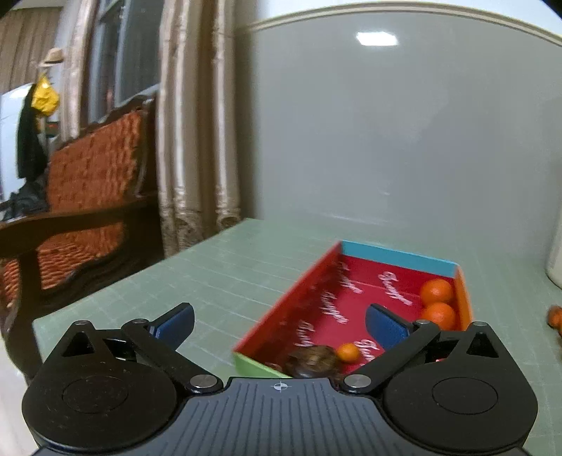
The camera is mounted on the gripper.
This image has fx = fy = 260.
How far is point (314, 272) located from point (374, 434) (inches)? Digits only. 9.4
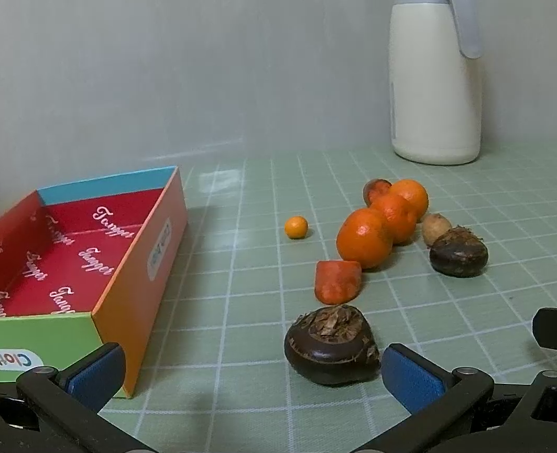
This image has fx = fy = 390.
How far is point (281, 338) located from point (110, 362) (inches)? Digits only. 4.9
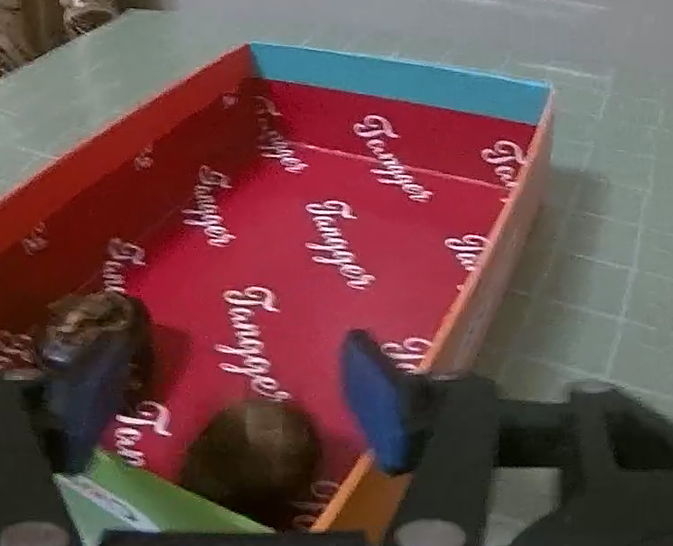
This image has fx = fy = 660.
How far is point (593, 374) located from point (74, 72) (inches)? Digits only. 17.4
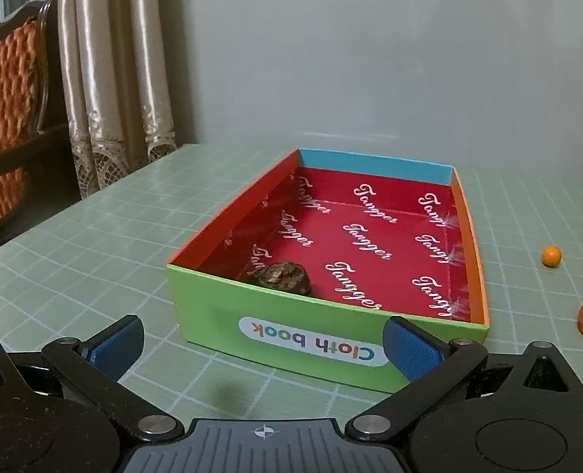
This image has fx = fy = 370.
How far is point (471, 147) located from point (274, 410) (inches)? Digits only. 20.5
